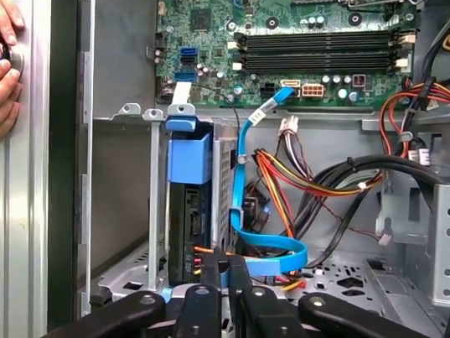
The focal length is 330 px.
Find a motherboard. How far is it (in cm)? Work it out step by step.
Pixel: (262, 14)
Edges: (157, 18), (415, 23)
Size in the image = sqrt((415 - 157)^2 + (23 - 18)^2) = 258 px
Actual size: about 24.5 cm
Distance = focal length * actual size / size in the image = 330 * 24.5 / 258 = 31.3 cm
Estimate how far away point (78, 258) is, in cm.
20.9
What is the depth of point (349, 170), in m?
0.27
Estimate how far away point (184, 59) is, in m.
0.34
